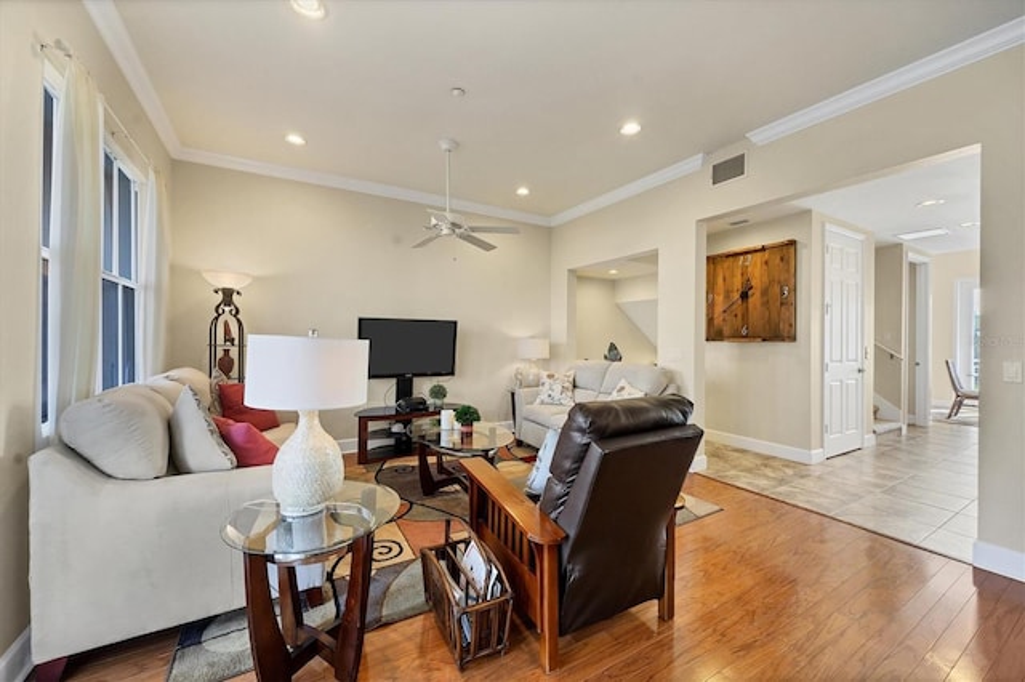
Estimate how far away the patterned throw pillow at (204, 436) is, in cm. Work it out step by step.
Edges: (184, 386), (232, 469)
Real size ~ 42.2 cm
Apparent size = sqrt((232 - 184)**2 + (469 - 386)**2) = 96 px
Focal length ~ 430 px
Depth = focal length * real size / apparent size = 430 * 42.2 / 96 = 189.0 cm
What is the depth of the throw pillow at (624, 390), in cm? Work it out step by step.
Edges: (609, 395), (644, 392)
Real size ~ 34.7 cm
Apparent size = sqrt((644 - 609)**2 + (395 - 392)**2) = 35 px
Depth = focal length * real size / apparent size = 430 * 34.7 / 35 = 426.3 cm
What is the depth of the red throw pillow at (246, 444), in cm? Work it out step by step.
Edges: (213, 416), (273, 462)
Real size ~ 37.6 cm
Apparent size = sqrt((273 - 213)**2 + (462 - 416)**2) = 76 px
Depth = focal length * real size / apparent size = 430 * 37.6 / 76 = 212.7 cm
